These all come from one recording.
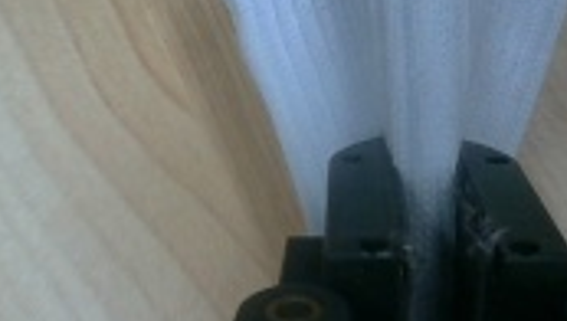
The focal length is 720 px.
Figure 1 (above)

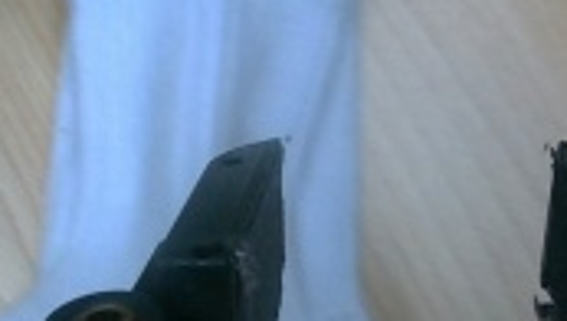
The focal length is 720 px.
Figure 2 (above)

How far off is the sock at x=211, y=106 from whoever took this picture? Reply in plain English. Roughly 0.175 m from the viewpoint.
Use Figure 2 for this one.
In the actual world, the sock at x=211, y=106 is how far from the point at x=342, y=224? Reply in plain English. My estimate is 0.043 m.
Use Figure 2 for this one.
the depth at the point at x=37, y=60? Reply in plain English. About 0.178 m from the camera.
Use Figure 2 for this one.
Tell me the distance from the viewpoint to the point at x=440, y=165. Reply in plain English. It's roughly 0.176 m from the lens.
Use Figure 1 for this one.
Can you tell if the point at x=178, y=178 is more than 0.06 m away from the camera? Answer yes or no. Yes.
